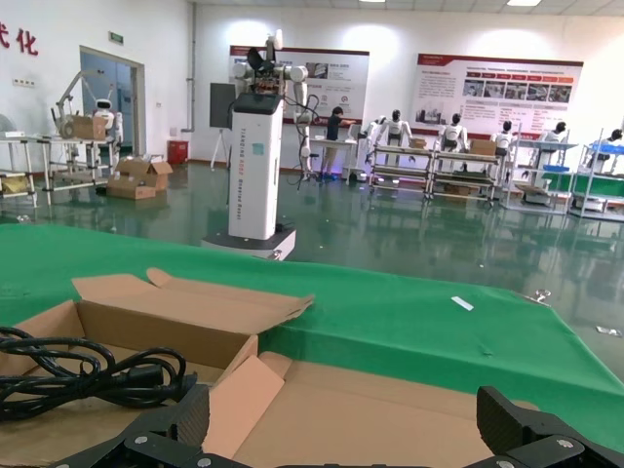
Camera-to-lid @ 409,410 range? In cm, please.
40cm
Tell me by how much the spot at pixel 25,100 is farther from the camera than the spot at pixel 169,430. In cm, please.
440cm
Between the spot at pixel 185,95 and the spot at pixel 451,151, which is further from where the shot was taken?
The spot at pixel 185,95
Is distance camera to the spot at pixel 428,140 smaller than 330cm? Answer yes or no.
No
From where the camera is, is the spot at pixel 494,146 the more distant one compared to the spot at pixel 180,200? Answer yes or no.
Yes
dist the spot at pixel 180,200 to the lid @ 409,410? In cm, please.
462cm
